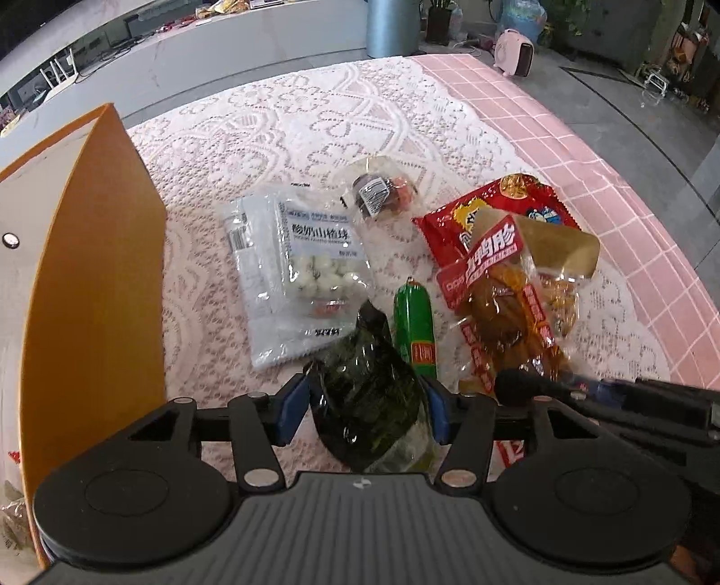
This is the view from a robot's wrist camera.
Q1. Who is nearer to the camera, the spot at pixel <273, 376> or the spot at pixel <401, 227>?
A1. The spot at pixel <273, 376>.

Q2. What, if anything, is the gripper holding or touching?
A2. A dark, shiny wrapped packet

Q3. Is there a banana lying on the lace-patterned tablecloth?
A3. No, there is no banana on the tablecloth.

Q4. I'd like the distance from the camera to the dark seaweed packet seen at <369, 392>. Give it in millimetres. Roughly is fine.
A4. 147 mm.

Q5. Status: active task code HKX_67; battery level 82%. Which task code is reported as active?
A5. HKX_67

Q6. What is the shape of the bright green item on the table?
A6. The bright green item is cylindrical.

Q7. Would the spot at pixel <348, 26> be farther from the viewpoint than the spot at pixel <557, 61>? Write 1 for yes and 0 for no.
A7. 0

